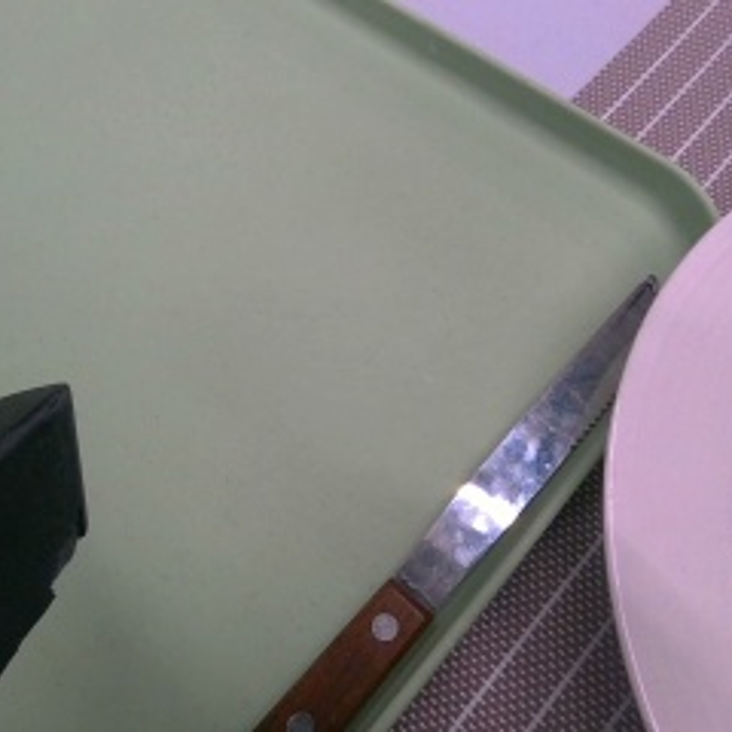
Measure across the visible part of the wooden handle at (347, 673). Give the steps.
Physical size ≈ 1.3 cm
Edge pixels: (325, 653), (370, 694)
Size in the image = √((370 - 325)² + (694 - 653)²) = 61 px
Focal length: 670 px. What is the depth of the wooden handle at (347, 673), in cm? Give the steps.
Depth = focal length × physical size / size in the image = 670 × 1.3 / 61 = 14.3 cm
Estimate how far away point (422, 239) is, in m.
0.199
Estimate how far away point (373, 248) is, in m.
0.199
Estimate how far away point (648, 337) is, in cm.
14.8
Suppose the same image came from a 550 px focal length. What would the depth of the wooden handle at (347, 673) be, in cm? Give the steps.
Depth = focal length × physical size / size in the image = 550 × 1.3 / 61 = 11.7 cm
